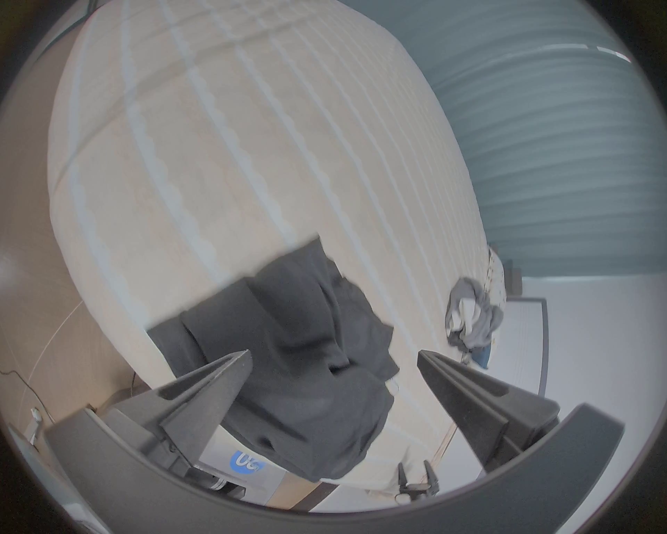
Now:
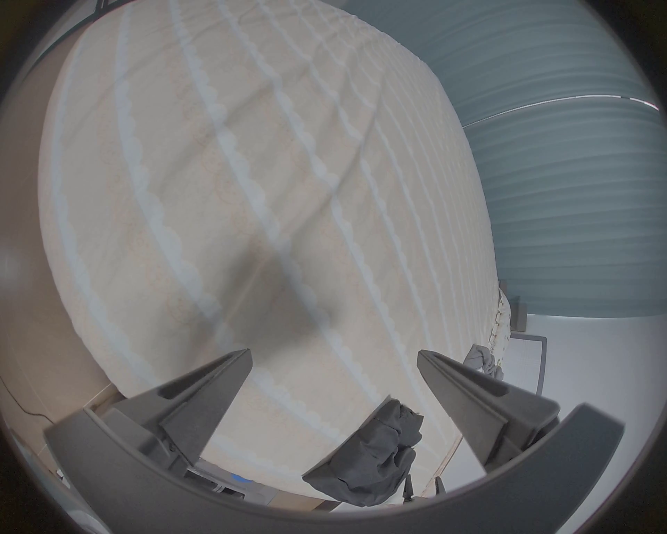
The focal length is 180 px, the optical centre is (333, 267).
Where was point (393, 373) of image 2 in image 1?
[311, 205]
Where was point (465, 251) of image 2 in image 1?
[426, 157]
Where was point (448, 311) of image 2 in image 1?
[406, 194]
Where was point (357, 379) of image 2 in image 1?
[242, 174]
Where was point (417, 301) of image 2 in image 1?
[342, 142]
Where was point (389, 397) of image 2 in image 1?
[310, 245]
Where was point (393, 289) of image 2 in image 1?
[300, 111]
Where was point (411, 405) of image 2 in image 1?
[365, 295]
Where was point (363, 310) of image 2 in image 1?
[255, 109]
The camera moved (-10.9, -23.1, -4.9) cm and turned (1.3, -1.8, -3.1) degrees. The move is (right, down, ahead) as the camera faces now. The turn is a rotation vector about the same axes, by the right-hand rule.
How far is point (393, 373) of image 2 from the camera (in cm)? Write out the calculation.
Match in image 1: (311, 205)
Lens distortion: too large to triangulate
Depth ≈ 24.8 cm
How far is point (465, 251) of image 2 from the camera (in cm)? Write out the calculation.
Match in image 1: (426, 157)
Lens distortion: too large to triangulate
Depth ≈ 46.5 cm
